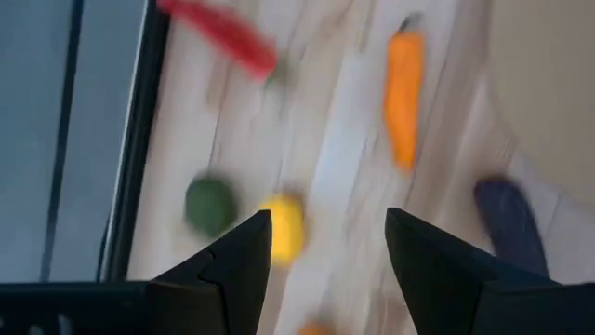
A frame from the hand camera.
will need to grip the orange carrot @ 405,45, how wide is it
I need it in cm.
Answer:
Probably around 3.0 cm.
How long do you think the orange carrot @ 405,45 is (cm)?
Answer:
Roughly 12.0 cm at its longest.
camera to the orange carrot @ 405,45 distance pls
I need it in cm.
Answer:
26.6 cm from the camera.
